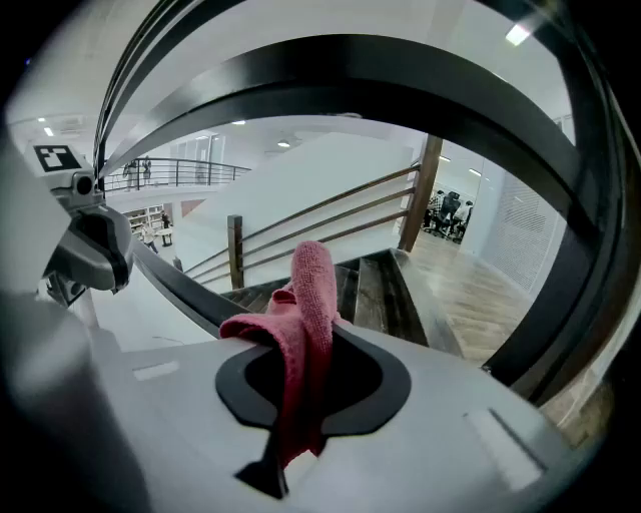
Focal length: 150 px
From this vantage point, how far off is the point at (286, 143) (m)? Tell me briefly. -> Approximately 5.34 metres.
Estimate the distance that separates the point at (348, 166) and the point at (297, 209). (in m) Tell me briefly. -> About 0.63 metres apart.
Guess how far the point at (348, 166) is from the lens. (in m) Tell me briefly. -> 1.23 metres, roughly.
